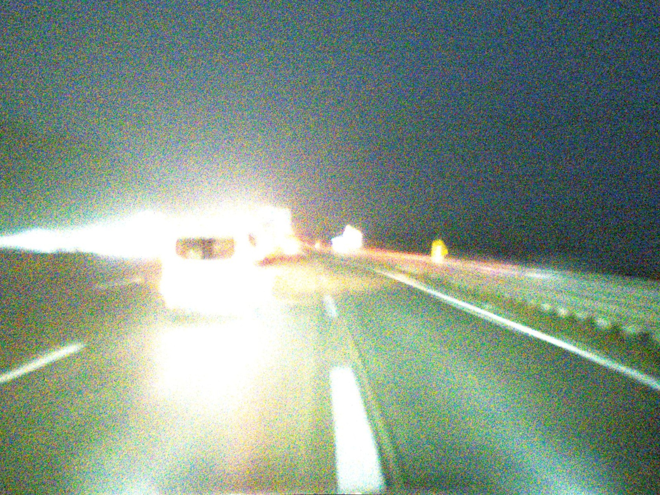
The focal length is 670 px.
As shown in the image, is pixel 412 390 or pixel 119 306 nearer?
pixel 412 390

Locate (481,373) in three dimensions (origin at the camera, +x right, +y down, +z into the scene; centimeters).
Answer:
(186, 147, 822)

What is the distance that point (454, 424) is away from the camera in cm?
590

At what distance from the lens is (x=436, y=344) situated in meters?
10.3

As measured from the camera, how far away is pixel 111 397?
6.58 metres

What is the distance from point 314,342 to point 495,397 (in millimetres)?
4221

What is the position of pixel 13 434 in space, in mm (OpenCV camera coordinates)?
(-2533, 1427, 5340)

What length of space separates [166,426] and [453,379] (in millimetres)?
3608

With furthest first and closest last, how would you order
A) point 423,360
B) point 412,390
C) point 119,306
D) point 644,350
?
point 119,306, point 644,350, point 423,360, point 412,390

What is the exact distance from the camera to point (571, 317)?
13700 mm

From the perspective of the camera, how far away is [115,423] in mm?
5818

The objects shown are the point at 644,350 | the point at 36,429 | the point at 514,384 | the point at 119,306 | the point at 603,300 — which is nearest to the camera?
the point at 36,429

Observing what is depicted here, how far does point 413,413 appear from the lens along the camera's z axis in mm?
6109

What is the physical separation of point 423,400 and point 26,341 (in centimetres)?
657

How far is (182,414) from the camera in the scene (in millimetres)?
6098

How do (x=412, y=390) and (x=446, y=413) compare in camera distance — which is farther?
(x=412, y=390)

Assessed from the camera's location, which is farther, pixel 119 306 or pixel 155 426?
pixel 119 306

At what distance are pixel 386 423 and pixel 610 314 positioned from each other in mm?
7309

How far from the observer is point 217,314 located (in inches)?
439

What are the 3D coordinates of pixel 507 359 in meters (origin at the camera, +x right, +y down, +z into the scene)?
(2.49, 1.49, 9.35)

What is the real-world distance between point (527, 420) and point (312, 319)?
310 inches

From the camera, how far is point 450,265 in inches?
1060

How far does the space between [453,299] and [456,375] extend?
12158 mm
